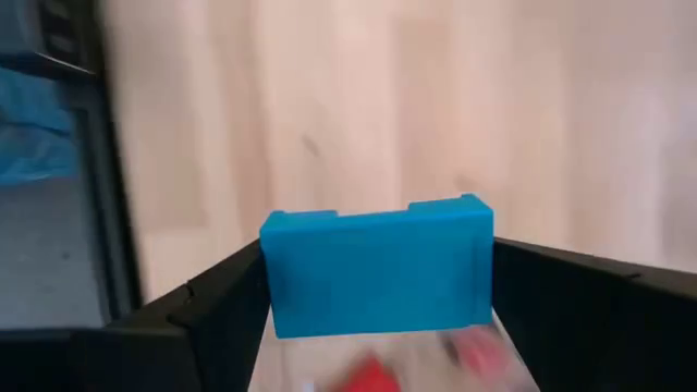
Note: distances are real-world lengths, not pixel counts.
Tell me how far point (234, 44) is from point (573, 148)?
0.886ft

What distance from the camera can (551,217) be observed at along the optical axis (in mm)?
288

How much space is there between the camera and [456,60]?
10.31 inches

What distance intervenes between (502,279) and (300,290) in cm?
5.4

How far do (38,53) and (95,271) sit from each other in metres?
0.140

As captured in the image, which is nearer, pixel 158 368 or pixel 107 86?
pixel 158 368

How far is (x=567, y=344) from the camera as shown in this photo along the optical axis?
71 mm

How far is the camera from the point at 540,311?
0.078 meters

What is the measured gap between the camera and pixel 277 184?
253mm

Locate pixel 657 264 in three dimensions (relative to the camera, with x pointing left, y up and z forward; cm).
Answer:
(-27.3, -6.0, 30.9)

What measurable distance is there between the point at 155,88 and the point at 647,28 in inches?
14.81

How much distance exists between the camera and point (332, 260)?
9.4 cm

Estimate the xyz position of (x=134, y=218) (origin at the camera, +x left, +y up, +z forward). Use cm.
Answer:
(14.6, -1.5, 24.2)

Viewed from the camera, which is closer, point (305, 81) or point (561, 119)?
point (305, 81)

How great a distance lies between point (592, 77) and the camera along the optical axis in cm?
28.0

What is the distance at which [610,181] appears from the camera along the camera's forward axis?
29.3cm

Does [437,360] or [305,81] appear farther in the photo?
[437,360]

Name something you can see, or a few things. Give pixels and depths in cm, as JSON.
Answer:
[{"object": "teal block", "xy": [376, 267], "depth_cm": 9.5}]
